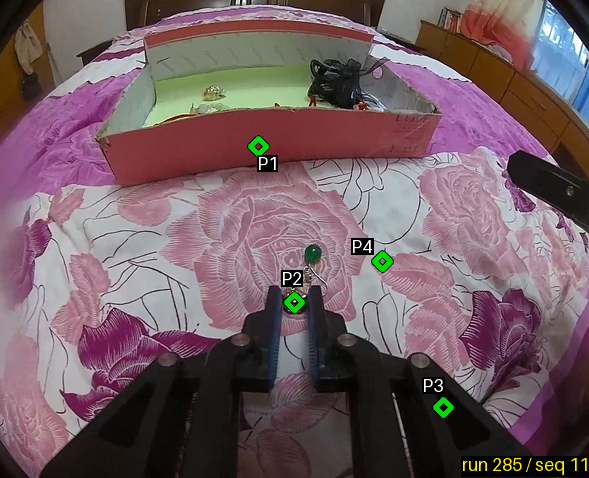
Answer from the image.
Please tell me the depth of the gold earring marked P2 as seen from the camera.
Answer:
11.4 centimeters
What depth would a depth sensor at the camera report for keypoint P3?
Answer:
4.7 centimeters
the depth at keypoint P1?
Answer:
14.7 centimeters
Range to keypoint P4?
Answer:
13.6 centimeters
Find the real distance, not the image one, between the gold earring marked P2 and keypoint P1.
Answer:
10.1 centimeters
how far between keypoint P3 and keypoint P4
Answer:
9.6 centimeters
